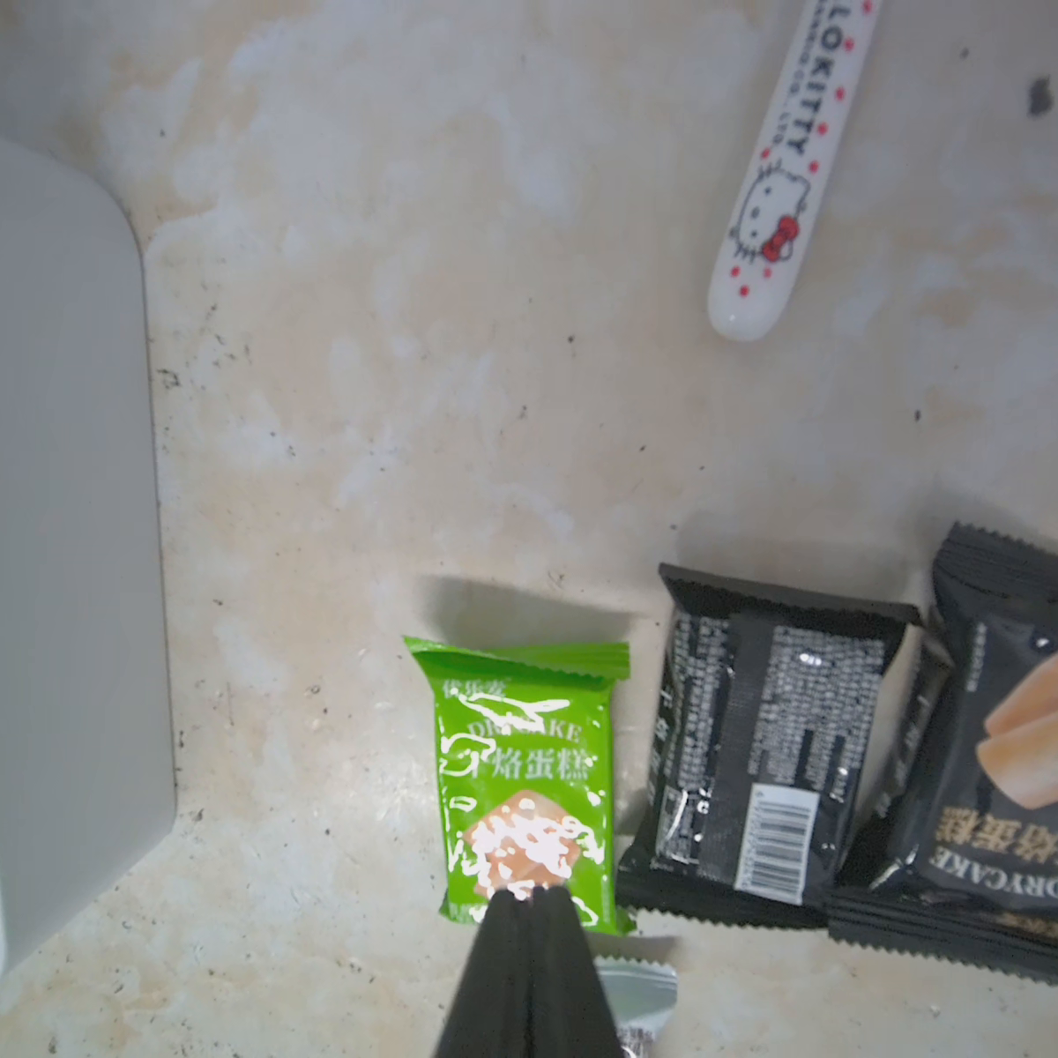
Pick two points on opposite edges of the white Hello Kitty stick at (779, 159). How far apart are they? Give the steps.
Physical span ≈ 1.4 cm
Endpoints: (754, 151), (828, 176)
Apparent span = √((828 − 754)² + (176 − 151)²) = 78 px
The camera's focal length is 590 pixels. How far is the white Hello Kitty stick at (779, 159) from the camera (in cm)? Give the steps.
Distance = focal length × physical span / apparent span = 590 × 1.4 / 78 = 10.6 cm
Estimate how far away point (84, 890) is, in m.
0.153
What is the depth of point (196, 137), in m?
0.138
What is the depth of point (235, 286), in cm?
14.4
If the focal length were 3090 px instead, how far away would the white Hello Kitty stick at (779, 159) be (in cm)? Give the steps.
Distance = focal length × physical span / apparent span = 3090 × 1.4 / 78 = 55.5 cm
